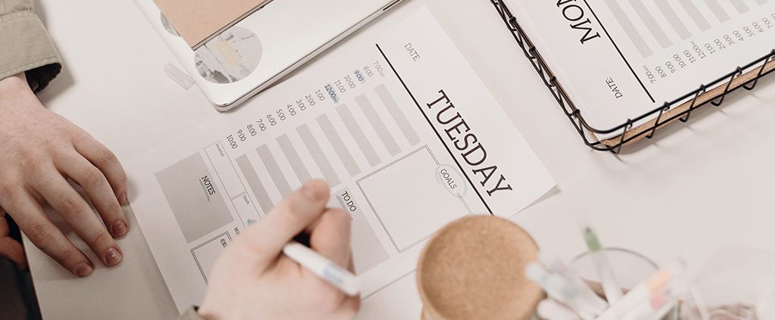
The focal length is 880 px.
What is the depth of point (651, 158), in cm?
65.3
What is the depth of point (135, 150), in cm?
69.7
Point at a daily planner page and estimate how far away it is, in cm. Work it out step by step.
Location: (353, 143)
Edges: (133, 209), (508, 119)
Apparent size = sqrt((508 - 133)^2 + (209 - 119)^2) = 386 px
True size ≈ 29.6 cm
Distance = focal length * true size / apparent size = 880 * 29.6 / 386 = 67.5 cm
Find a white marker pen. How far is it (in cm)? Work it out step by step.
Location: (323, 268)
Edges: (285, 245), (359, 290)
Apparent size = sqrt((359 - 285)^2 + (290 - 245)^2) = 87 px
True size ≈ 5.2 cm
Distance = focal length * true size / apparent size = 880 * 5.2 / 87 = 52.6 cm
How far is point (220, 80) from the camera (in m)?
0.698
